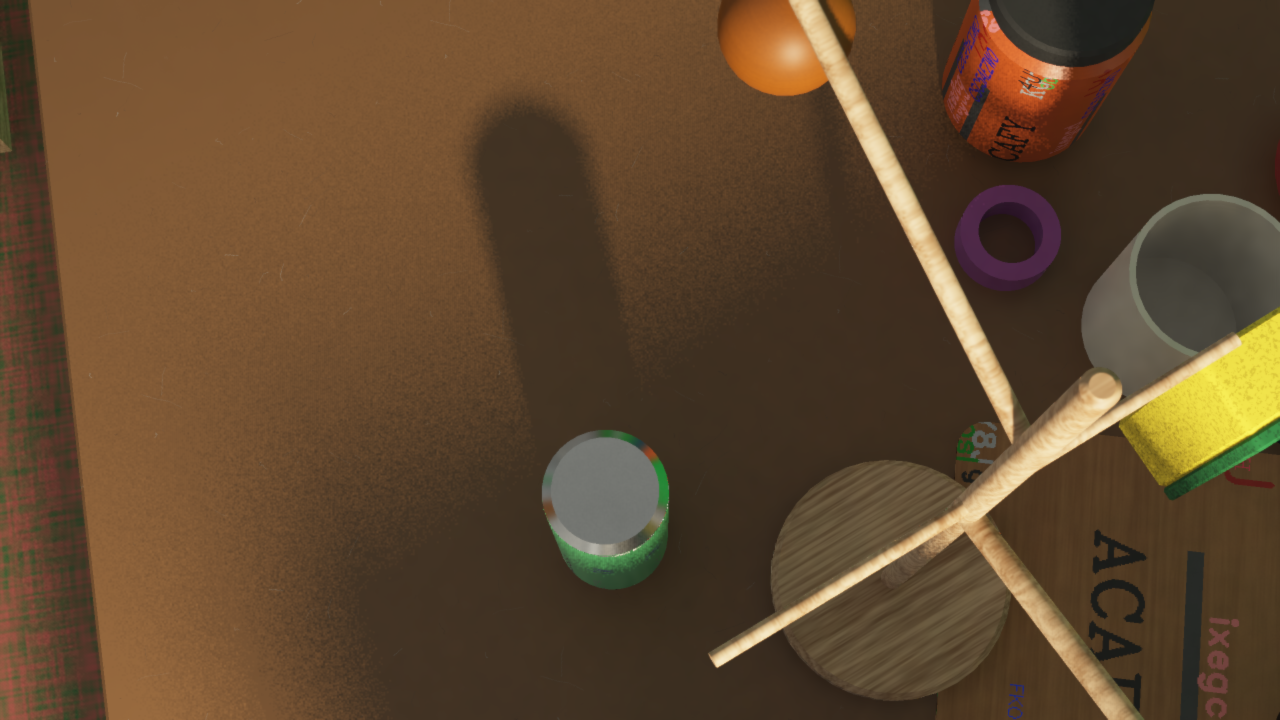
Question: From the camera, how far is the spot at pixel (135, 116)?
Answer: 91.0 cm.

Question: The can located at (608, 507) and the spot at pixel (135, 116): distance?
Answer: 36.3 cm.

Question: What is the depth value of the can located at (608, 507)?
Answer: 72.3 cm.

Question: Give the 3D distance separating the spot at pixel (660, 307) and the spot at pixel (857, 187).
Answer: 11.9 cm.

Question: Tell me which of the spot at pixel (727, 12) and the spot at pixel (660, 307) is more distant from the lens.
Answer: The spot at pixel (660, 307).

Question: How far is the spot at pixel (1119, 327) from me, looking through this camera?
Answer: 81.5 cm.

